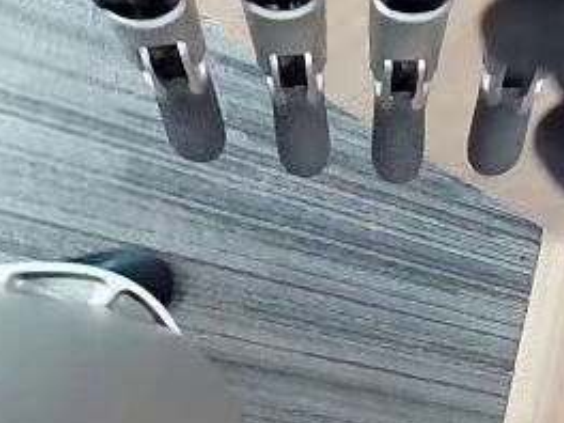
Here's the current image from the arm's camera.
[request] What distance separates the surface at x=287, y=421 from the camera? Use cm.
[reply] 62.3 cm.
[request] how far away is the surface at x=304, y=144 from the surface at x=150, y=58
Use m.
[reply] 0.061 m.
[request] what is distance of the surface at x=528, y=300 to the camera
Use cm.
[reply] 68.9 cm.
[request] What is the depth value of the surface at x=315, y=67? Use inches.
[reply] 6.3 in.
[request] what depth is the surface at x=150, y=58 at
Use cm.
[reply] 13.7 cm.
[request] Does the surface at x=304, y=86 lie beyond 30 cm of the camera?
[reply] No.
